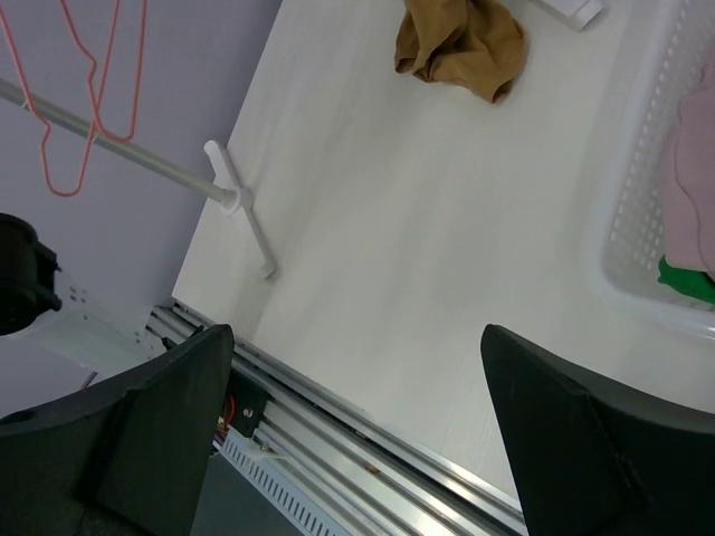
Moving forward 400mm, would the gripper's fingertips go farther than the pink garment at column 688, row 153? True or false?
True.
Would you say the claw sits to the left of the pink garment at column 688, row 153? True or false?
True.
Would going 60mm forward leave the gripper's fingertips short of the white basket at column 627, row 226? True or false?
True.
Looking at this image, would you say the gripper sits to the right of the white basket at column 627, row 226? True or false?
False.
